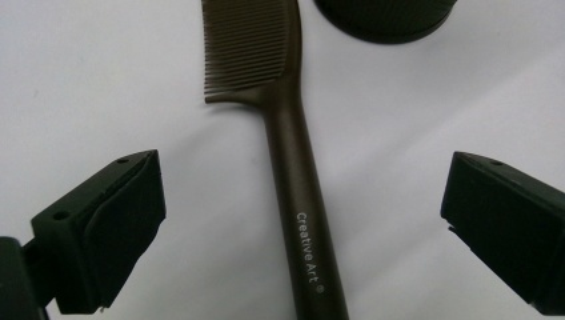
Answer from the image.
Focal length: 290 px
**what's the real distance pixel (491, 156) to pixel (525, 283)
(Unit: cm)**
9 centimetres

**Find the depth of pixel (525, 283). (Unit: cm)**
The depth is 6 centimetres.

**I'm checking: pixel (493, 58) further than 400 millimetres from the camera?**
no

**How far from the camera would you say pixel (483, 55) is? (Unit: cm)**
Pixel (483, 55) sits about 15 centimetres away.

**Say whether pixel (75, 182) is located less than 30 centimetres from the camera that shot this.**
yes

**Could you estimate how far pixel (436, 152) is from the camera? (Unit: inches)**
It's roughly 5 inches from the lens.

